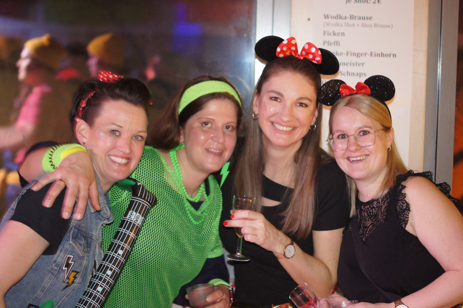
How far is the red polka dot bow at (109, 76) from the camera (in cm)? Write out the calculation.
Edge pixels: (99, 70), (121, 77)
Real size ≈ 5.5 cm
Size in pixels = sqrt((121 - 99)^2 + (77 - 70)^2) = 23 px
Focal length ≈ 960 px
Distance from the camera = focal length * real size / size in pixels = 960 * 5.5 / 23 = 229.6 cm
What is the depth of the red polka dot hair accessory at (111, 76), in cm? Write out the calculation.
Edge pixels: (100, 70), (121, 77)
Real size ≈ 5.4 cm
Size in pixels = sqrt((121 - 100)^2 + (77 - 70)^2) = 22 px
Distance from the camera = focal length * real size / size in pixels = 960 * 5.4 / 22 = 235.6 cm
